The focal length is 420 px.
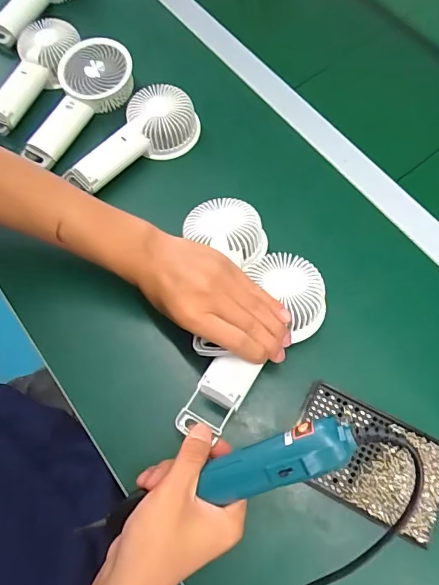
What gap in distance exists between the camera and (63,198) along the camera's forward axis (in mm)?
359

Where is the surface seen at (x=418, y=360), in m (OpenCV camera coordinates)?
(0.214, 0.073, 0.453)

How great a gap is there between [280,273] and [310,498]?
0.207m

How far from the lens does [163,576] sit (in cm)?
28.9

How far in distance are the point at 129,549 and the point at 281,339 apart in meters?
0.196

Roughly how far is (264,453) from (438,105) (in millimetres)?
530

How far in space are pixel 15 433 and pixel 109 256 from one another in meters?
0.224

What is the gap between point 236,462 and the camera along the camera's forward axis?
308 mm

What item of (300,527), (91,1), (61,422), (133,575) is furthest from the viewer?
(91,1)

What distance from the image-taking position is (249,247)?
42.6 cm

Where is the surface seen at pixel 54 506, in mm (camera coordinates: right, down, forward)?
(-161, 209, 411)

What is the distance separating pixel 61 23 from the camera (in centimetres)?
52.7

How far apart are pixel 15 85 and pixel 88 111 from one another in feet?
0.315

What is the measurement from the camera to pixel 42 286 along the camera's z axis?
0.494 m

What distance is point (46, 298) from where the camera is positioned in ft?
1.634

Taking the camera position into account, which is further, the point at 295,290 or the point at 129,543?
the point at 295,290

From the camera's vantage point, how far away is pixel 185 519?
0.298 metres

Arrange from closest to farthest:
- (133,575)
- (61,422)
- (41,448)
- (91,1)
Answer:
(133,575)
(41,448)
(61,422)
(91,1)

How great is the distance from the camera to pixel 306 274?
40.1 centimetres

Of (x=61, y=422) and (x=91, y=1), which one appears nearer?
(x=61, y=422)

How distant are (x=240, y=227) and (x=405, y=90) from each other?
345 millimetres

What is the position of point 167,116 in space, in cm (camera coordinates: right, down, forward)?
(-6.0, -20.3, 48.7)

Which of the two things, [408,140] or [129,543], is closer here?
[129,543]
